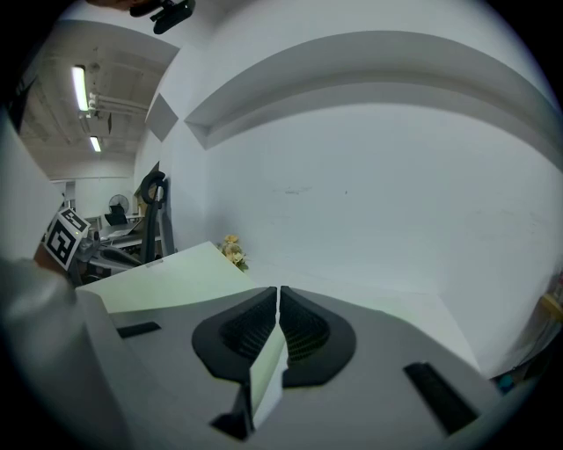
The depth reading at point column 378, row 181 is 31.8cm.
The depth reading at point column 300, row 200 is 44.0cm.
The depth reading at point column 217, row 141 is 62.1cm.
